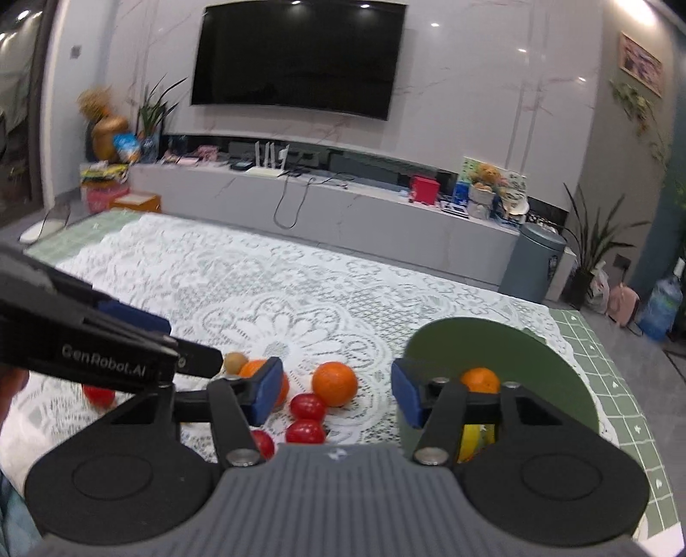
Tell me how far into the scene pixel column 527, row 309 sits, measured from the camera. No need to be exact.
I'd estimate 0.5 m.

Tell me how far into the scene pixel column 429, row 216 sits, measured from the camera. No need to be exact.
I'd estimate 1.5 m.

Tell me how far into the scene pixel column 335, row 190 sits, measured from the camera. No need to be exact.
I'd estimate 1.6 m.

Tell me how far into the scene pixel column 269, row 158 sits, measured from the camera. No need to be exact.
I'd estimate 1.7 m.

Tell me how far into the scene pixel column 319, row 295 sits, measured from the camera. No need to be exact.
I'd estimate 0.5 m.

